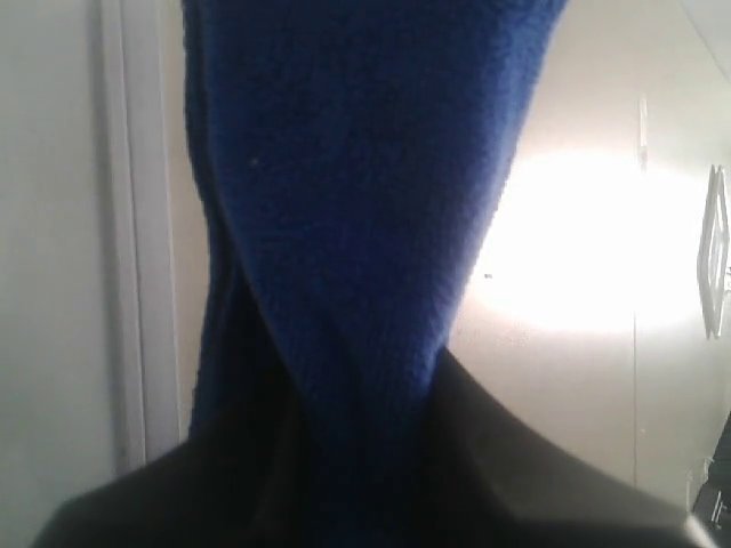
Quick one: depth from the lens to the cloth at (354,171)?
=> I'd estimate 0.091 m.
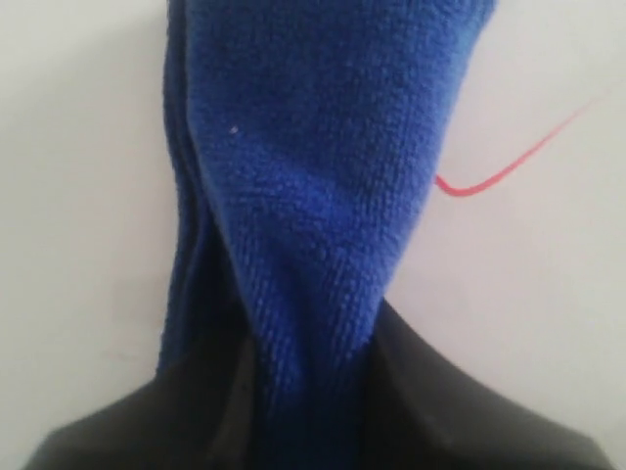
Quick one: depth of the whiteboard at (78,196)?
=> I'd estimate 0.135 m.
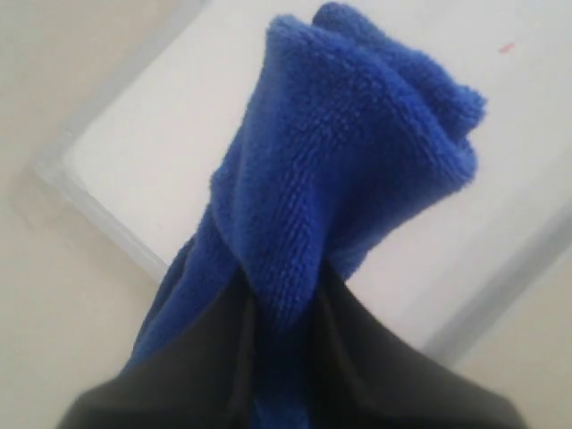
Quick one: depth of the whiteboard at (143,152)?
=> I'd estimate 0.305 m.
